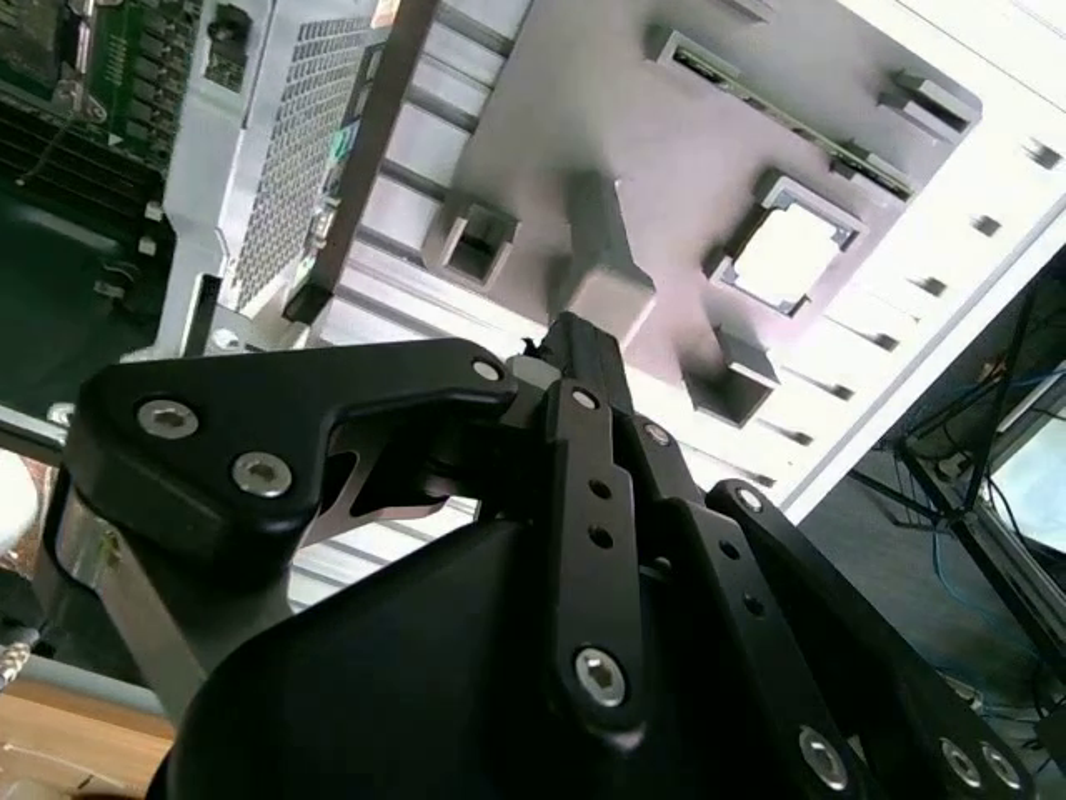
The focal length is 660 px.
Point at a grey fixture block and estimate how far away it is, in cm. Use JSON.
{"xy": [730, 399], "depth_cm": 39.1}
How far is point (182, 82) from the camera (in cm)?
31.2
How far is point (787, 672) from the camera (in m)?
0.074
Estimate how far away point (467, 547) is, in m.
0.082
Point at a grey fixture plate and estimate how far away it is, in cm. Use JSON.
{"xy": [583, 104], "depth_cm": 32.5}
